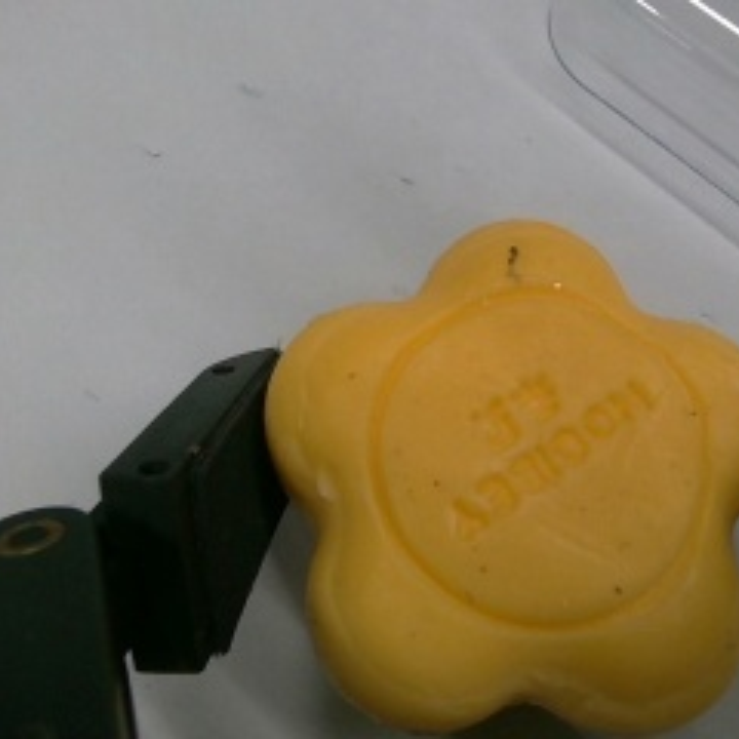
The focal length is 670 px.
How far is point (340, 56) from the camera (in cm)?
13.3
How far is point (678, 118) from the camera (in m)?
0.134
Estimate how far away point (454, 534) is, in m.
0.063
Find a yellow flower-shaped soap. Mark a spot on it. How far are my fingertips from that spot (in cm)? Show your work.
Where the fingertips would meet: pixel (504, 408), depth: about 11.2 cm
Yellow flower-shaped soap: pixel (521, 432), depth: about 6.5 cm
Ahead = object depth - fingertip depth = 6.5 - 11.2 = -4.7 cm
Right of the fingertips: about -0.2 cm
Down from the fingertips: about 0.0 cm
Distance = sqrt(ahead^2 + right^2 + down^2) = sqrt((-4.7)^2 + (-0.2)^2 + 0.0^2) = 4.7 cm
